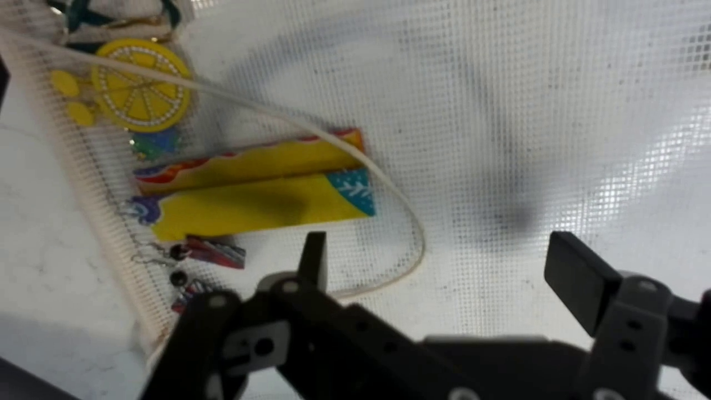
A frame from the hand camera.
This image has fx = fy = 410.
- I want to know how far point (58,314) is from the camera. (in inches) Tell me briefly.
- Point (58,314) lies at roughly 9.2 in from the camera.
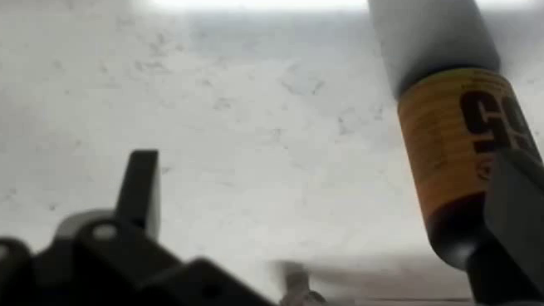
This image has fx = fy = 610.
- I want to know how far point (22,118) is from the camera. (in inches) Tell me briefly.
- Point (22,118) lies at roughly 11.4 in from the camera.
